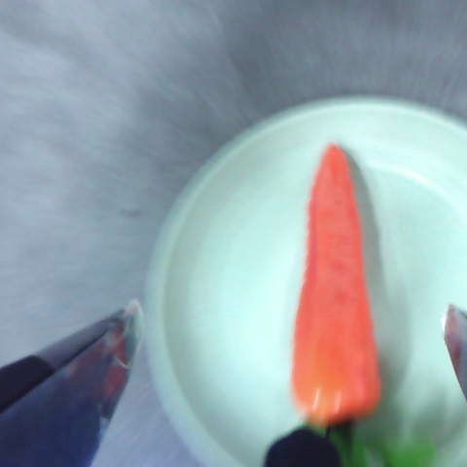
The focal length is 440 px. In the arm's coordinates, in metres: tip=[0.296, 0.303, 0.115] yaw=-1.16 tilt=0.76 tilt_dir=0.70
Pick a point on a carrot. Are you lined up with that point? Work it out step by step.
Carrot: pixel (337, 292)
Spot straight below the gripper: (329, 338)
Offset right in the image ≈ 0.003 m
Offset up in the image ≈ 0.020 m
Image right, in the arm's axes = (cos(yaw), sin(yaw)) = (cos(-1.16), sin(-1.16)) = (0.399, -0.917)
Image up, in the arm's axes = (-sin(yaw), cos(yaw)) = (0.917, 0.399)
Move = offset right × image right + offset up × image up = 0.003 × (0.399, -0.917) + 0.020 × (0.917, 0.399) = (0.020, 0.005) m
Target = tip + move = (0.296, 0.303) + (0.020, 0.005) = (0.316, 0.308) m
Length of the move = √(0.020² + 0.005²) = 0.021 m
Lined up (within 0.02 m)? 0.021 ≥ 0.02, so no
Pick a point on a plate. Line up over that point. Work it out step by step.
Plate: pixel (229, 282)
Spot straight below the gripper: (329, 338)
Offset right in the image ≈ -0.063 m
Offset up in the image ≈ 0.035 m
Image right, in the arm's axes = (cos(yaw), sin(yaw)) = (cos(-1.16), sin(-1.16)) = (0.399, -0.917)
Image up, in the arm's axes = (-sin(yaw), cos(yaw)) = (0.917, 0.399)
Move = offset right × image right + offset up × image up = -0.063 × (0.399, -0.917) + 0.035 × (0.917, 0.399) = (0.007, 0.072) m
Target = tip + move = (0.296, 0.303) + (0.007, 0.072) = (0.303, 0.375) m
Length of the move = √(0.007² + 0.072²) = 0.072 m
Already lined up (within 0.02 m)? 0.072 ≥ 0.02, so no
